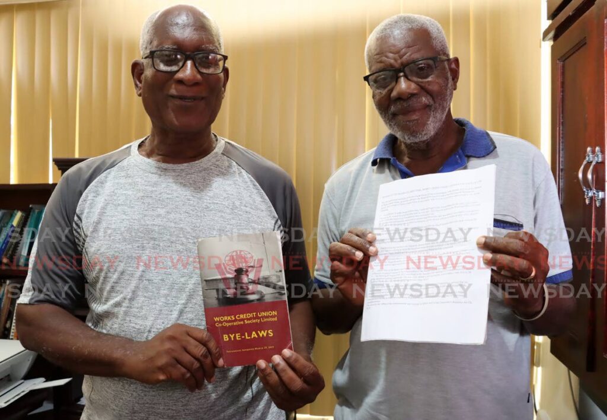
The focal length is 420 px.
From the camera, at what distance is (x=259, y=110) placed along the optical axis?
2.47 metres

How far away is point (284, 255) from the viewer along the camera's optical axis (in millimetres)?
1077

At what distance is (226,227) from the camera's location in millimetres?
1016

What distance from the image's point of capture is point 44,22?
269cm

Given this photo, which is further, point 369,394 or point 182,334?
point 369,394

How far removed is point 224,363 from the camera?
34.8 inches

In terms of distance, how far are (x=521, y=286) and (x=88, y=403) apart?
1.07 metres

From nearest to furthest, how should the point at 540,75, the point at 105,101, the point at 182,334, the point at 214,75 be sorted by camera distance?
1. the point at 182,334
2. the point at 214,75
3. the point at 540,75
4. the point at 105,101

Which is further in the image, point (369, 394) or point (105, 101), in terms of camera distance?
point (105, 101)

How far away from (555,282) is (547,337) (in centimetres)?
127

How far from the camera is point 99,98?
2646 millimetres

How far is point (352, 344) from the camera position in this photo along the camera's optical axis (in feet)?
3.64

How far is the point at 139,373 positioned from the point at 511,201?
93 cm

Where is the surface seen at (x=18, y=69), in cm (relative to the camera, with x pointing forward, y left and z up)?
(272, 186, 92)

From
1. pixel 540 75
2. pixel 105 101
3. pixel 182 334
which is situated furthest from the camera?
pixel 105 101

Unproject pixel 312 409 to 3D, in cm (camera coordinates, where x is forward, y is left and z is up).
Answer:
(237, -5, -114)

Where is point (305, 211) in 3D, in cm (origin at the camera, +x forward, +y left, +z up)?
(243, -1, -1)

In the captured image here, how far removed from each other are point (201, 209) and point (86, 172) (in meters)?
0.32

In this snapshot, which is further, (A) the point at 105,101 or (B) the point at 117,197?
(A) the point at 105,101

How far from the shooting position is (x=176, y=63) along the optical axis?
3.31 feet

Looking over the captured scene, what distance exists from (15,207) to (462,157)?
8.96 feet

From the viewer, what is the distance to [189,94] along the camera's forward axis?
39.5 inches

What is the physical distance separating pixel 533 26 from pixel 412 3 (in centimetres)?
63
